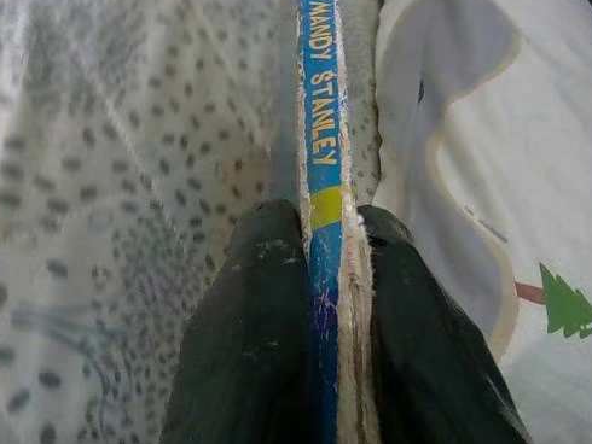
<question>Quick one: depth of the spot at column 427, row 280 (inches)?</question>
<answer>2.7in.</answer>
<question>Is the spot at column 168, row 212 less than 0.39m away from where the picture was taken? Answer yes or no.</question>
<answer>yes</answer>
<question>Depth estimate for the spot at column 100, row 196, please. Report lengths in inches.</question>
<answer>Its depth is about 8.3in.</answer>
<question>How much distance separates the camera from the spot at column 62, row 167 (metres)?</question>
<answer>That's 0.202m.</answer>
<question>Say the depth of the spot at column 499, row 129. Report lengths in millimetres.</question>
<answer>Around 339mm.</answer>
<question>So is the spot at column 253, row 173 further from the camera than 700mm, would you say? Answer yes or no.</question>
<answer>no</answer>
